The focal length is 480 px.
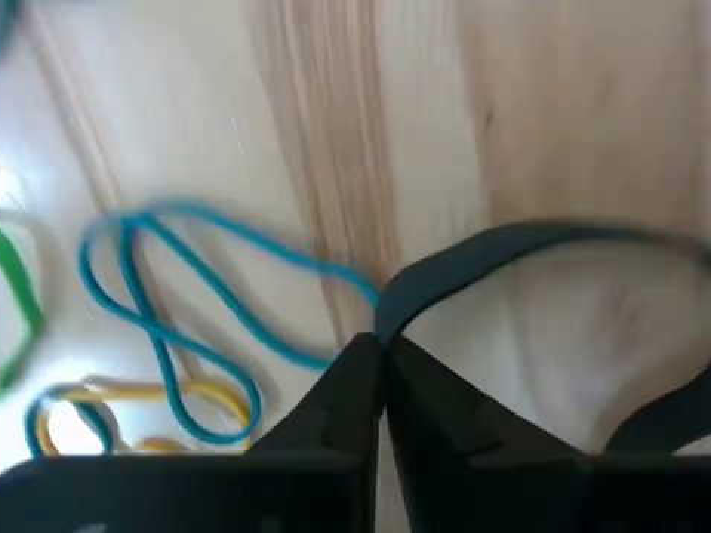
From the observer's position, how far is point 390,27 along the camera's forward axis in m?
0.100

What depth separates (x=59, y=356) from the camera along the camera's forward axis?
14.9cm

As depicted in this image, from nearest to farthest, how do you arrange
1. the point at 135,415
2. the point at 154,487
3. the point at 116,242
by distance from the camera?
1. the point at 154,487
2. the point at 116,242
3. the point at 135,415

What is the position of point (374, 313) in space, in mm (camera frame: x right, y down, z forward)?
(5, 12, 123)

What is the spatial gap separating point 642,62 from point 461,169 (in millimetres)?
39

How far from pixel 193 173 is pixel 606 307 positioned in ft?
0.341

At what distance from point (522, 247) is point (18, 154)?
134 millimetres

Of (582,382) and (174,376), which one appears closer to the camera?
(582,382)

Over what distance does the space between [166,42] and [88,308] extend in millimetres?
81

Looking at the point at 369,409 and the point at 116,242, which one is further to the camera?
the point at 116,242

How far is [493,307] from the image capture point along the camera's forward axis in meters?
0.117

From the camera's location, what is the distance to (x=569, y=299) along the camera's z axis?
112mm

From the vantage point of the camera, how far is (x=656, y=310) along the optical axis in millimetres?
109

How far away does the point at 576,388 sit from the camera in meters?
0.119

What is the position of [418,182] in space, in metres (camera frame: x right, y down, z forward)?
(0.014, -0.019, 0.110)

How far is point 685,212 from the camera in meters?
0.102

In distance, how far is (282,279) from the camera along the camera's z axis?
0.125m
